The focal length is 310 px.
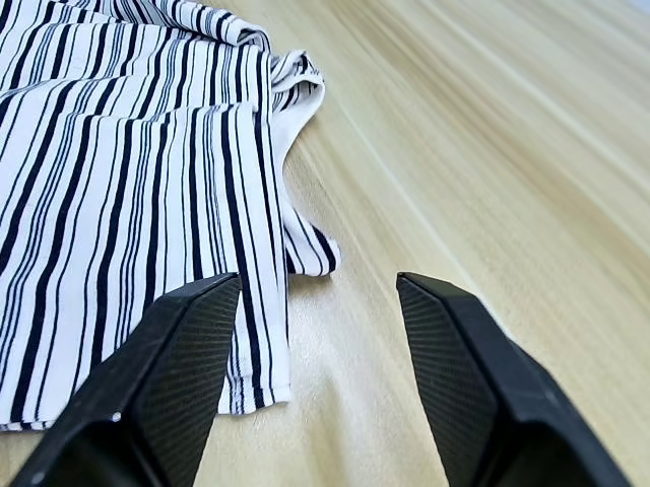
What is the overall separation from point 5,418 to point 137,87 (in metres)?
0.20

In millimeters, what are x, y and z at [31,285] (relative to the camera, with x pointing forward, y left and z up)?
(138, 131, -11)

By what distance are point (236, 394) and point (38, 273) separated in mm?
107

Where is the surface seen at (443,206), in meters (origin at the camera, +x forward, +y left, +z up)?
(0.205, -0.080, 0.037)

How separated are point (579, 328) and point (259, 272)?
176 mm

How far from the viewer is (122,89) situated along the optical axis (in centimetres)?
20.7

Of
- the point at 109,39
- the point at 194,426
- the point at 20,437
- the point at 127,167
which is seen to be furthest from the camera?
the point at 109,39

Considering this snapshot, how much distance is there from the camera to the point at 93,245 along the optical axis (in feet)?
0.50

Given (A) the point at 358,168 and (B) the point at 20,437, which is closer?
(B) the point at 20,437

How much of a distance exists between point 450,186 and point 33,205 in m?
0.25

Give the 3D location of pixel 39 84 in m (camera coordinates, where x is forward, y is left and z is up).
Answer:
(0.196, 0.185, 0.115)

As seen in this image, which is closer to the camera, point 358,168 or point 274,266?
point 274,266

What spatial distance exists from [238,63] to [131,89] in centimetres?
7.8

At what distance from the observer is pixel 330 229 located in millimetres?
177

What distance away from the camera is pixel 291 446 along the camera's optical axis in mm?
122

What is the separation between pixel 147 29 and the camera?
244 mm

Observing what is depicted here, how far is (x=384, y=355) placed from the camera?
145 mm

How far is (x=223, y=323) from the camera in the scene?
0.09m

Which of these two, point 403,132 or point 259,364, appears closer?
point 259,364

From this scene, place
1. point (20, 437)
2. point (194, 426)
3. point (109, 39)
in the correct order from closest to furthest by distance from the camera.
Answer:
point (194, 426) → point (20, 437) → point (109, 39)

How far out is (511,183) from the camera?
23.1 centimetres

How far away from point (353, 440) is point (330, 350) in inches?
1.46

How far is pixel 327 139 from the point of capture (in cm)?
22.2
